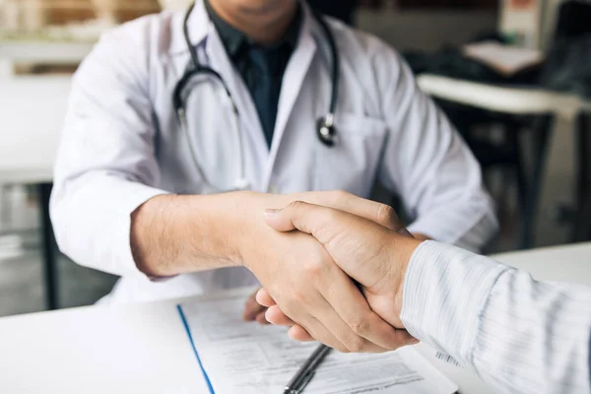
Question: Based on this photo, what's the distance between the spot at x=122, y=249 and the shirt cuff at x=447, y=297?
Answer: approx 34.8 centimetres

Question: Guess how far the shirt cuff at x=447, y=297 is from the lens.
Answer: Estimated at 67.8 centimetres.

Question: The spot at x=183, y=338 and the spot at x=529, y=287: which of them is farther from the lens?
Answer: I think the spot at x=183, y=338.

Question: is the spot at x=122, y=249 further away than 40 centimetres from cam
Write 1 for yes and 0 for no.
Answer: 1

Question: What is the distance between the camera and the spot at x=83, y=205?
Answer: I'd estimate 92.5 centimetres.

